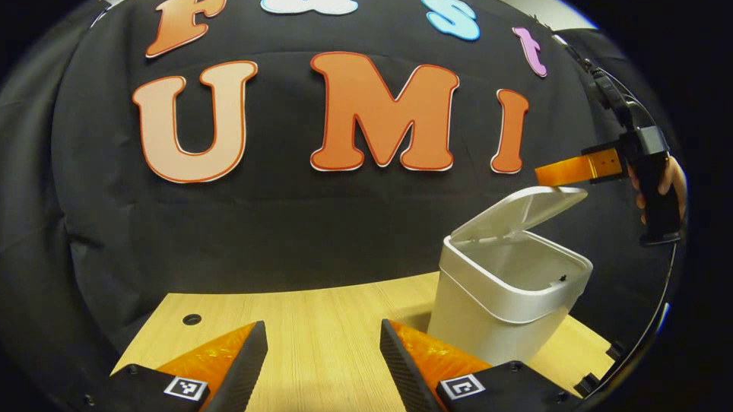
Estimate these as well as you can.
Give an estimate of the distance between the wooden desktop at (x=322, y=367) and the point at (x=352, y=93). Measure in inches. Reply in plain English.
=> As the crow flies, the wooden desktop at (x=322, y=367) to the point at (x=352, y=93) is 24.8 inches.
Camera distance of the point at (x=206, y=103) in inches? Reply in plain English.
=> In camera coordinates, the point at (x=206, y=103) has a depth of 15.2 inches.
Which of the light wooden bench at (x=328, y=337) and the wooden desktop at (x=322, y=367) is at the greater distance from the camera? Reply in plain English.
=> Given the light wooden bench at (x=328, y=337) and the wooden desktop at (x=322, y=367), the farther one from the lens is the light wooden bench.
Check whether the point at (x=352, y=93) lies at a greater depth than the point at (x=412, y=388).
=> yes
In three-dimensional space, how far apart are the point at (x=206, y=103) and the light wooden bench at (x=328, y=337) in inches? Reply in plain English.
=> The distance from the point at (x=206, y=103) to the light wooden bench at (x=328, y=337) is 24.8 inches.
